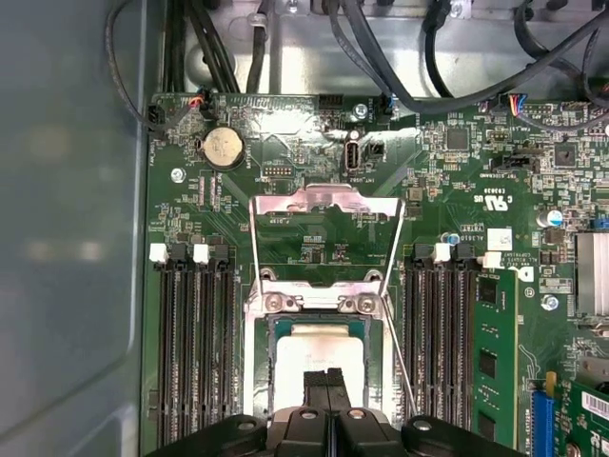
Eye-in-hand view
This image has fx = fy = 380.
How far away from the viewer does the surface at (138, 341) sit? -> approx. 0.189 meters
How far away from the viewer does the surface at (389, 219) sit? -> approx. 0.196 meters
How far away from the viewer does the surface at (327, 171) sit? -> approx. 0.197 meters
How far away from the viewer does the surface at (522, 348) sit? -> approx. 0.195 meters
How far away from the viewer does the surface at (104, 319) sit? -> approx. 0.159 meters
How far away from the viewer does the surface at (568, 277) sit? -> approx. 0.197 meters
